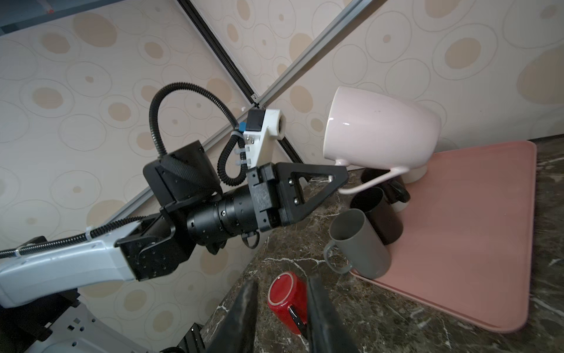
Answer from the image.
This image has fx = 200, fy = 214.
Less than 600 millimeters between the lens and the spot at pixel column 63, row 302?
yes
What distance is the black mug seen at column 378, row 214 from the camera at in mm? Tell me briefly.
It's 406 millimeters away.
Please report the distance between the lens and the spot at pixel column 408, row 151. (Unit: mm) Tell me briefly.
192 millimeters or so.
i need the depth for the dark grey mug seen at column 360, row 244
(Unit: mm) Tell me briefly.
Estimated at 365 millimeters.
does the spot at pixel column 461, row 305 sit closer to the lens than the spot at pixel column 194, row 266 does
yes
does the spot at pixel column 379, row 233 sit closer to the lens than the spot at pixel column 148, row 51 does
yes
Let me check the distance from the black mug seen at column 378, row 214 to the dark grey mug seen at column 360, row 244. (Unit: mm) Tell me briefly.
Best guess: 81 millimeters.
